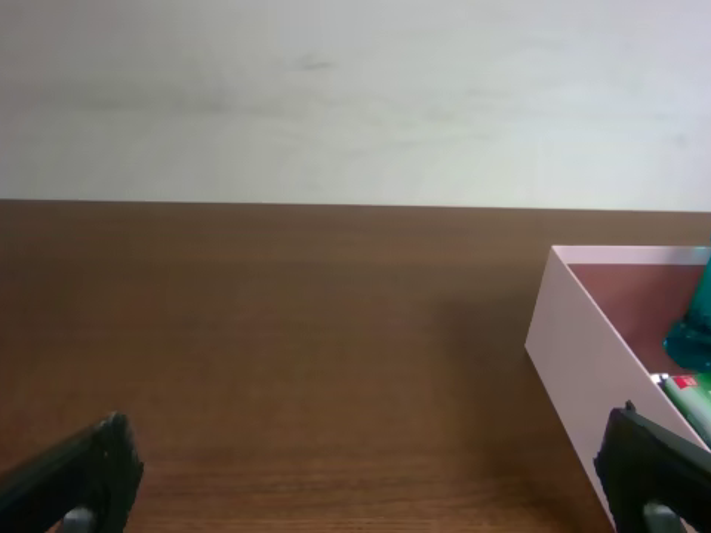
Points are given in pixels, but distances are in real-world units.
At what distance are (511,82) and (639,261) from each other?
29.5 cm

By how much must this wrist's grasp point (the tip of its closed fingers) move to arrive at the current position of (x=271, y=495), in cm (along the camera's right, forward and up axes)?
(-4.9, 17.6, -9.5)

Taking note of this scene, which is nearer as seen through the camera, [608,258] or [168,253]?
[608,258]

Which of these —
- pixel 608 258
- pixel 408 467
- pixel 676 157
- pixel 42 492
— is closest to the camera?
pixel 42 492

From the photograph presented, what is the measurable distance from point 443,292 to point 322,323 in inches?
4.80

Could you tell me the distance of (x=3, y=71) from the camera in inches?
21.50

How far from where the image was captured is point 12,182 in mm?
611

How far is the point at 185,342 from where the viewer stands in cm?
38.6

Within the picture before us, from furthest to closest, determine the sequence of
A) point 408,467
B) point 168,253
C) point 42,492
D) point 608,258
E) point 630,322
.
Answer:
point 168,253
point 630,322
point 608,258
point 408,467
point 42,492

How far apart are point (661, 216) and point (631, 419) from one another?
0.64 metres

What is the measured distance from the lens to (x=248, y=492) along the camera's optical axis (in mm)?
273

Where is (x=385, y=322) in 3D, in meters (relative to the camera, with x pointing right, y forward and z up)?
(0.027, 0.412, -0.048)

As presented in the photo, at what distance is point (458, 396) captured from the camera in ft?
1.11

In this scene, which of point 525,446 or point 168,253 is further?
point 168,253

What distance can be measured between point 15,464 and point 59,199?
0.43m

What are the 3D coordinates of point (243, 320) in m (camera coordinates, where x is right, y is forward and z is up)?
(-0.094, 0.412, -0.046)

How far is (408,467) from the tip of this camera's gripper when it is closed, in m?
0.21

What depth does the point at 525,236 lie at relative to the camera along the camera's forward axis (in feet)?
1.83

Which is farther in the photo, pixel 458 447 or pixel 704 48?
pixel 704 48

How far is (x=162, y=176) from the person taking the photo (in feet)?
1.99

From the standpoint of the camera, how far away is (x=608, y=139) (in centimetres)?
58.3

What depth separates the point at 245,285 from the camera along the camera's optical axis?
458mm

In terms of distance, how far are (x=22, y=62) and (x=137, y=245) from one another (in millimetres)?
243

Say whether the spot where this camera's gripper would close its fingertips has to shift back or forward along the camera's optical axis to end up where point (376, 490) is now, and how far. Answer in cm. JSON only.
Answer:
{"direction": "forward", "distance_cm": 17.8}

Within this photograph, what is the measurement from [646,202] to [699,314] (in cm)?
33.2

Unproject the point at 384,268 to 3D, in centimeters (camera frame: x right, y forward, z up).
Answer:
(3.0, 48.9, -0.2)

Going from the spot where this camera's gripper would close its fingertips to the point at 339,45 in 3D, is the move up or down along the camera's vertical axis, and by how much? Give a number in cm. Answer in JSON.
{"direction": "up", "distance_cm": 27.9}
